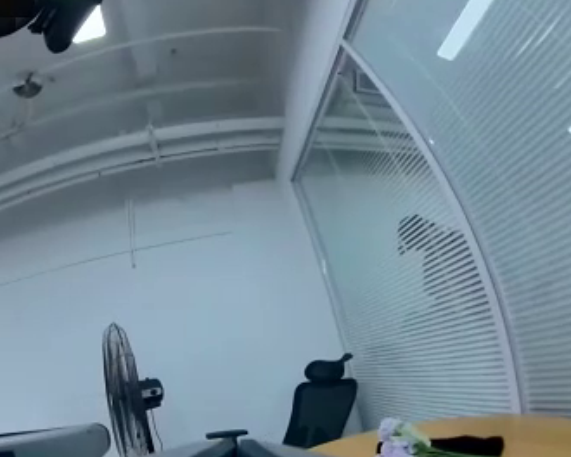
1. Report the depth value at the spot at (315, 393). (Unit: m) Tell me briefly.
1.27m.
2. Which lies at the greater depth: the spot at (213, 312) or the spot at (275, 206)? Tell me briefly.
The spot at (275, 206), by depth.
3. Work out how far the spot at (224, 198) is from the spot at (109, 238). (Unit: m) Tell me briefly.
Roughly 1.02m in a straight line.
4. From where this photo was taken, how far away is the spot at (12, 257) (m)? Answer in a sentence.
I'd estimate 1.58m.
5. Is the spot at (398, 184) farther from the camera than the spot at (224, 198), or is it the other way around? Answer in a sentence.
The spot at (224, 198) is more distant.
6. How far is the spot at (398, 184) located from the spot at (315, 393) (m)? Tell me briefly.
Best guess: 1.15m.
